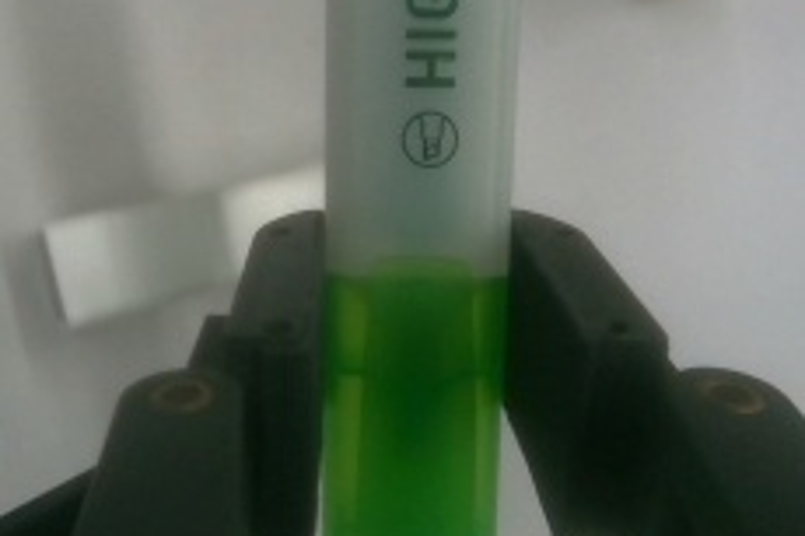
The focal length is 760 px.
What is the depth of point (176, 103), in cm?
16.9
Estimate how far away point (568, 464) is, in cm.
7.3
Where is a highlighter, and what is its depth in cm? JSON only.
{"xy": [418, 169], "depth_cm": 8.1}
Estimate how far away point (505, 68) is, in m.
0.081
